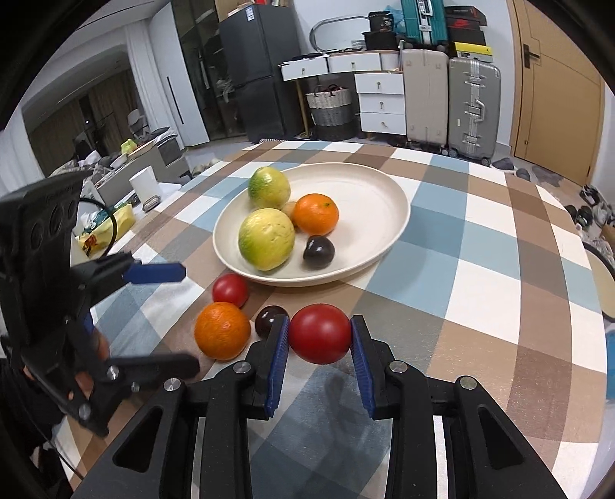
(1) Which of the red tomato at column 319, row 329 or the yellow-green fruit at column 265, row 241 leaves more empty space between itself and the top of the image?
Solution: the red tomato
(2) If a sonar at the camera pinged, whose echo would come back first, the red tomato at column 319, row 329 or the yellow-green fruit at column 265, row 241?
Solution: the red tomato
